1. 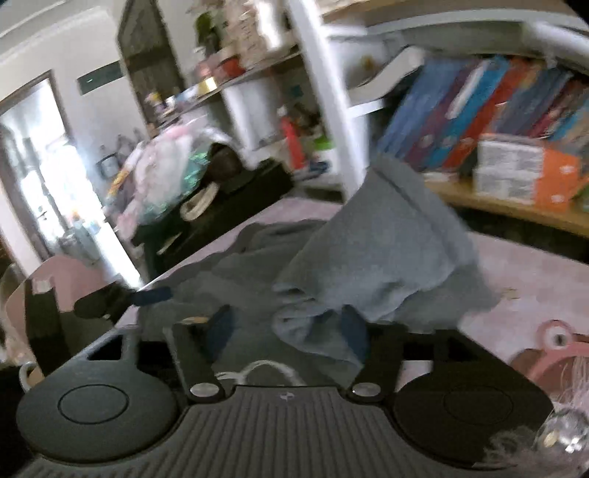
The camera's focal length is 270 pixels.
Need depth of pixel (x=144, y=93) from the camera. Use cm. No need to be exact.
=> Maybe 182 cm.
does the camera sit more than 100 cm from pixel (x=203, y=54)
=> no
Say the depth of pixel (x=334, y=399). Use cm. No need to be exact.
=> About 5 cm.
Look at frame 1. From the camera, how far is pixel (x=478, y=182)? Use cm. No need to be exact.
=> About 30 cm from the camera.
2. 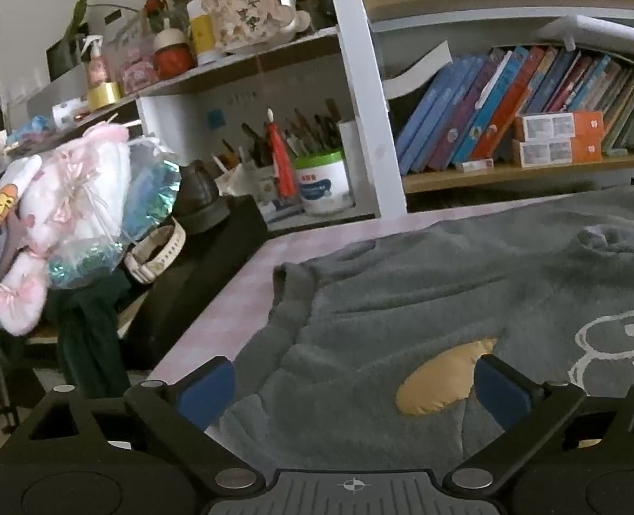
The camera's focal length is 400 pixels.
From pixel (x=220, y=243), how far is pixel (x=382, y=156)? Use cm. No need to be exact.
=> I get 26 cm.
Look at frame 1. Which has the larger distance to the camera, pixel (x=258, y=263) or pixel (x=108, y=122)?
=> Pixel (x=108, y=122) is the more distant one.
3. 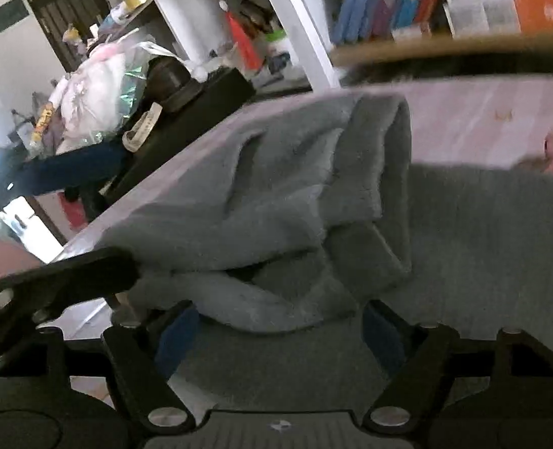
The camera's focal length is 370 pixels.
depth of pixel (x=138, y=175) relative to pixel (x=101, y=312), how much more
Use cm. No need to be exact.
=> It's 29 cm deeper.
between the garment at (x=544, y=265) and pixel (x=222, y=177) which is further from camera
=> It's pixel (x=222, y=177).
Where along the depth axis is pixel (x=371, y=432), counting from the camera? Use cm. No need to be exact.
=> The camera is 5 cm from pixel (x=371, y=432).
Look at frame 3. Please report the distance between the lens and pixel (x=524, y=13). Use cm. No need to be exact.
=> Around 29 cm.
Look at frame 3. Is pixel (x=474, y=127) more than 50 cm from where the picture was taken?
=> no
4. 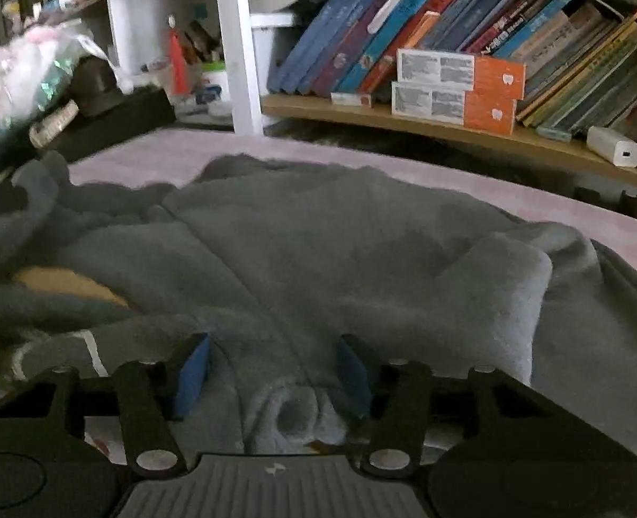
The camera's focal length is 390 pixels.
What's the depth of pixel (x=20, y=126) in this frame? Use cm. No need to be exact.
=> It's about 48 cm away.
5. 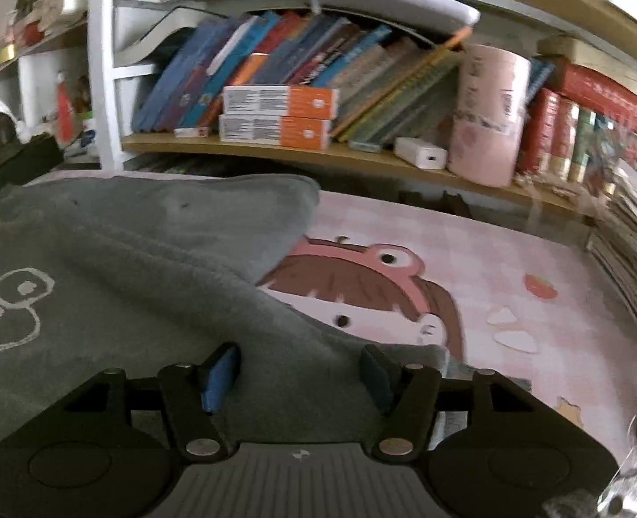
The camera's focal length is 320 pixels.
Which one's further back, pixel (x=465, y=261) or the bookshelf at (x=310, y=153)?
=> The more distant is the bookshelf at (x=310, y=153).
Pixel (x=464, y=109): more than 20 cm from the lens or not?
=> yes
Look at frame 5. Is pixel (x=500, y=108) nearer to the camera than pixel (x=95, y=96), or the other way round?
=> Pixel (x=500, y=108), it seems.
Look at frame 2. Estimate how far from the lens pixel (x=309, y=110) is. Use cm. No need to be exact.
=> Roughly 84 cm from the viewpoint.
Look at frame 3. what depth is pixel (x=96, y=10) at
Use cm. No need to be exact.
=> That's 145 cm.
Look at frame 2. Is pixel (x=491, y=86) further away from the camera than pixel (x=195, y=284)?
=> yes
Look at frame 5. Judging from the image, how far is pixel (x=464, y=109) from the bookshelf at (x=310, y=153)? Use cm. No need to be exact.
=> That's roughly 20 cm.
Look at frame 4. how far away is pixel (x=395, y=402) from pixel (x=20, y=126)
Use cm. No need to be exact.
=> Looks like 69 cm.
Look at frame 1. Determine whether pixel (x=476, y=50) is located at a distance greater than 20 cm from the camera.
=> yes
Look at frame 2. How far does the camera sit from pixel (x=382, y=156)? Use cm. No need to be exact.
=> Looks like 57 cm.
